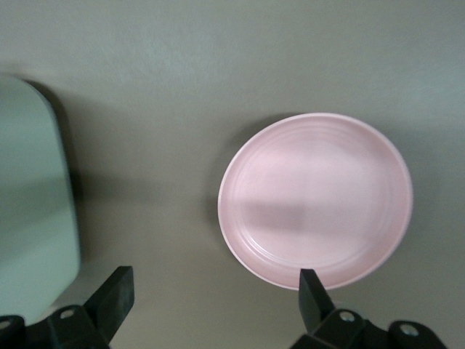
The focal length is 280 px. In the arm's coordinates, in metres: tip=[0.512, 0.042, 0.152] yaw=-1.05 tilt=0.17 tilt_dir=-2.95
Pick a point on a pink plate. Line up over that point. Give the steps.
Pink plate: at (316, 200)
Where the gripper would land: (232, 200)
Offset right in the picture ≈ 0.093 m
Offset up in the picture ≈ -0.004 m
Picture right, in the arm's axes = (cos(yaw), sin(yaw)) = (cos(-1.05), sin(-1.05)) = (0.498, -0.867)
Picture up, in the arm's axes = (-sin(yaw), cos(yaw)) = (0.867, 0.498)
Move = offset right · picture right + offset up · picture up = 0.093 · (0.498, -0.867) + (-0.004) · (0.867, 0.498) = (0.043, -0.083) m
Goal = tip + move = (0.512, 0.042) + (0.043, -0.083) = (0.555, -0.041) m
Distance to move = √(0.043² + (-0.083)²) = 0.093 m
Lined up before moving (within 0.02 m)? 0.093 ≥ 0.02, so no
